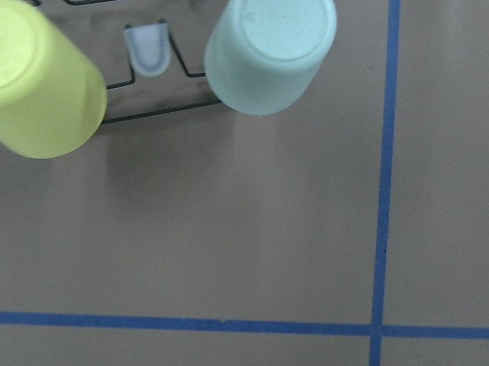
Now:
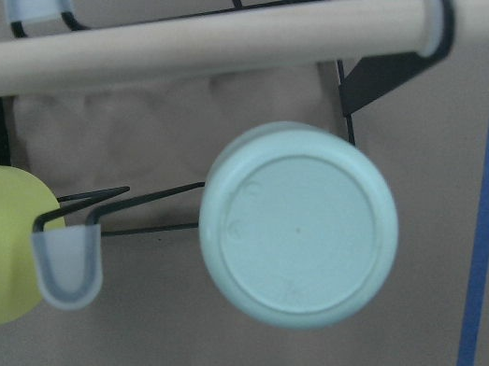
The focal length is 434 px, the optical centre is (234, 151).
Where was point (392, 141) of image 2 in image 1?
hidden
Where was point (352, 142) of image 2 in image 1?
hidden
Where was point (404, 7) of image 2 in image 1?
out of view
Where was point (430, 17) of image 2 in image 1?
out of view
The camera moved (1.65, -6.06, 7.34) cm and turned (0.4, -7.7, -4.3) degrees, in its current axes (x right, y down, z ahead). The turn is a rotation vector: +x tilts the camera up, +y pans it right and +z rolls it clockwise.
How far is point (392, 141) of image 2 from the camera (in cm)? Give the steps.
Same point in image 1: hidden, so can't triangulate
Estimated depth ≈ 27.5 cm
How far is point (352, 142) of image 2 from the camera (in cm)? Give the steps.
Same point in image 1: hidden, so can't triangulate
Estimated depth ≈ 27.2 cm
